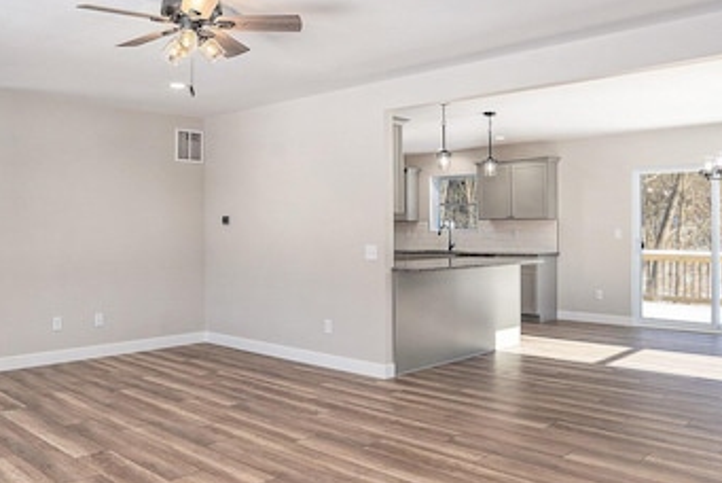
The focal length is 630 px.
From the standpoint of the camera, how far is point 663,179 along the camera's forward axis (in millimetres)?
8410

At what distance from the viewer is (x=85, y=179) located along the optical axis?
19.8 feet

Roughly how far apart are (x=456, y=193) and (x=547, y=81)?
230 inches

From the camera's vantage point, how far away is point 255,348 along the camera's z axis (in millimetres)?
6483

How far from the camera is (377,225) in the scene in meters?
5.42

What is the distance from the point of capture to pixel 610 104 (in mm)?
6519

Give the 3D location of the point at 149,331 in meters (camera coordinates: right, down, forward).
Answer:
(-2.27, 0.96, 6.54)

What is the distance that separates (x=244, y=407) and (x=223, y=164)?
3185 mm

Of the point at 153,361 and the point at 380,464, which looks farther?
the point at 153,361

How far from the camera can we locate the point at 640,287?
8.48 metres

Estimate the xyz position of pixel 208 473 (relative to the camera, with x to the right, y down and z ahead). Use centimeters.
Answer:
(-81, 121, 326)

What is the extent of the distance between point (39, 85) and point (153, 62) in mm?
1468

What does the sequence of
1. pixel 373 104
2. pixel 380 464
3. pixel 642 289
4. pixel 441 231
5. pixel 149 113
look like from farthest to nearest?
pixel 441 231 → pixel 642 289 → pixel 149 113 → pixel 373 104 → pixel 380 464

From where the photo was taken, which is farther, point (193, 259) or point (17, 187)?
point (193, 259)

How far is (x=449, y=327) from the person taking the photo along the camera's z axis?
618 cm

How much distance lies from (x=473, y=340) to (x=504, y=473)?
10.4ft

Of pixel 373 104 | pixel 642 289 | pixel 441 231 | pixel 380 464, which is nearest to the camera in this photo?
pixel 380 464

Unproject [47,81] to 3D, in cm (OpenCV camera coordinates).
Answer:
(-265, -135, 508)

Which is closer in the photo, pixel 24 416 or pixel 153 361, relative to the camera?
pixel 24 416

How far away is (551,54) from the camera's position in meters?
4.26

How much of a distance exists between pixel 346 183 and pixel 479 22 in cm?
219

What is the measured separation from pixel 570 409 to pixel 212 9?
3547 mm

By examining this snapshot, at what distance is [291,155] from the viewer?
6.13m
